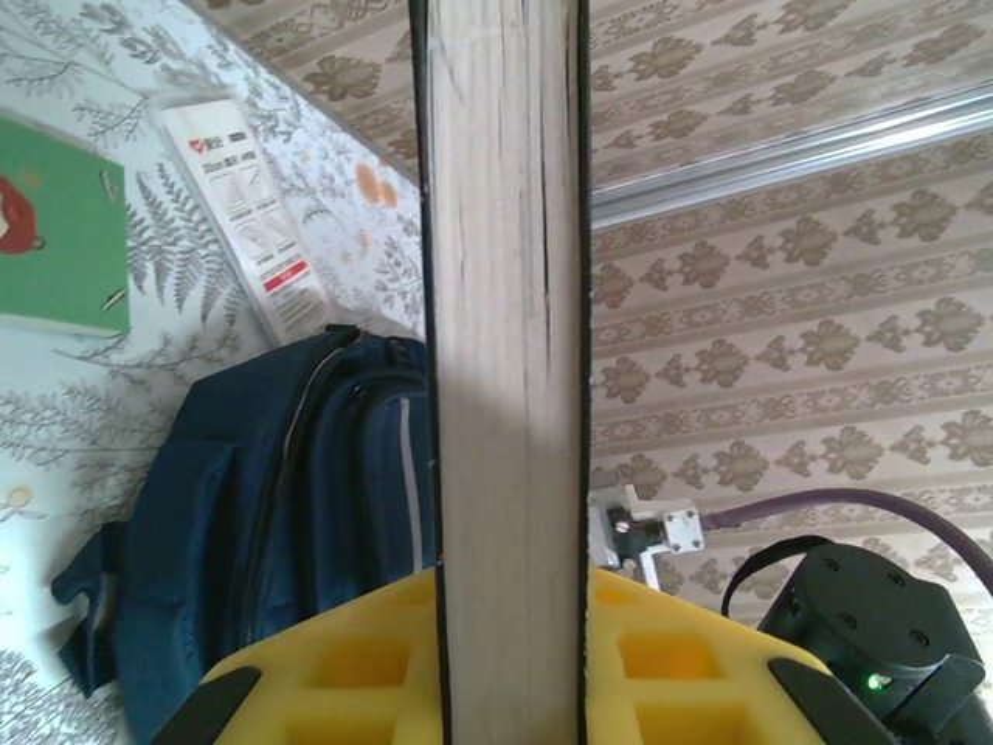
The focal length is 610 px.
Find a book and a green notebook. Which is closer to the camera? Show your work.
Book: pixel (501, 73), depth: about 5.4 cm
Green notebook: pixel (64, 218), depth: about 28.3 cm
Compare the depths: 5.4 < 28.3
Closer to the camera: book
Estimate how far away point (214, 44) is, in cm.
42.4
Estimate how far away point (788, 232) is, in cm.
81.1
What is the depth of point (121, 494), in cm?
30.4
